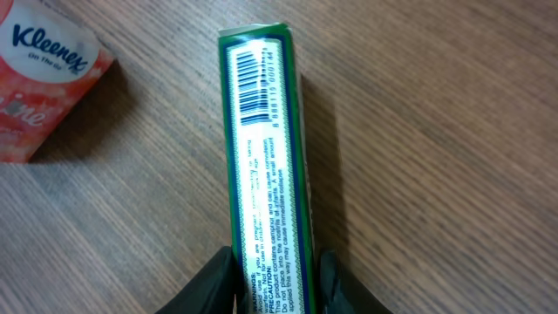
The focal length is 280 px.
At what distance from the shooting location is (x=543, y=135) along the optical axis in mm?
101

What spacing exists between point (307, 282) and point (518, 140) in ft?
0.305

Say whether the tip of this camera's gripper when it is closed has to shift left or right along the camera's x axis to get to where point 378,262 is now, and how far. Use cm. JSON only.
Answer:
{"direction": "right", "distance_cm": 3.9}

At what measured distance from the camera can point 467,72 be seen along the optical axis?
0.109 metres

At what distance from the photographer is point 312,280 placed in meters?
0.081

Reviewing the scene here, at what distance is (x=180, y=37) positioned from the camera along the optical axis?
135 mm

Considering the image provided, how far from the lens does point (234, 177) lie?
3.32 inches

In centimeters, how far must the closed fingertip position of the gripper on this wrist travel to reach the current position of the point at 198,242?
4.3

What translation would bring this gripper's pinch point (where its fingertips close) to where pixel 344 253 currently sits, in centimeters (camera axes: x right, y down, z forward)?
(2.7, 0.3, 1.5)

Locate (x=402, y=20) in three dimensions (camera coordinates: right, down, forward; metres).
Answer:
(0.052, -0.056, 0.116)

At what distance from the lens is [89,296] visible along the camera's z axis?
13.0 centimetres

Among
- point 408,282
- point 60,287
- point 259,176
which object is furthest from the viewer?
point 60,287

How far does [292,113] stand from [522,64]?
93 millimetres

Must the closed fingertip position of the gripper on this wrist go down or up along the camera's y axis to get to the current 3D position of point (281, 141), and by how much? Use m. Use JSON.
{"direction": "up", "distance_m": 0.039}

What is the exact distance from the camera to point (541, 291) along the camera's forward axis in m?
0.096

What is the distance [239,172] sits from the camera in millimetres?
84

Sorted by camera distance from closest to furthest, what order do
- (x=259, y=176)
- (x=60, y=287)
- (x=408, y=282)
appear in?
(x=259, y=176)
(x=408, y=282)
(x=60, y=287)

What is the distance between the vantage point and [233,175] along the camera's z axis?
0.278 feet

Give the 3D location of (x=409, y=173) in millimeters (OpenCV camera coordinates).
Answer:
(51, 7, 109)

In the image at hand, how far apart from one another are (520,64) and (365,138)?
63mm

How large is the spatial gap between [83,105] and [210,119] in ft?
0.231

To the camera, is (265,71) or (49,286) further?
(49,286)

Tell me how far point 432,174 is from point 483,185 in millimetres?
18

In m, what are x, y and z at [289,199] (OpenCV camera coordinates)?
(0.004, 0.012, 0.082)

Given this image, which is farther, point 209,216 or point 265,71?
point 209,216

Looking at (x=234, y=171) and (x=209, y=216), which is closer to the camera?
(x=234, y=171)
